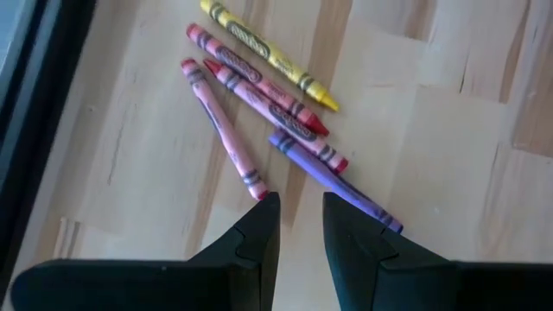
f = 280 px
Using screen coordinates where y increases downward, is the dy needed to move a cursor from the purple crayon at (281, 139) to the red crayon at (199, 34) positive or negative?

negative

Does a band rising from the image's bottom edge touch the pink crayon at (237, 85) before it touches the red crayon at (199, 34)?

yes

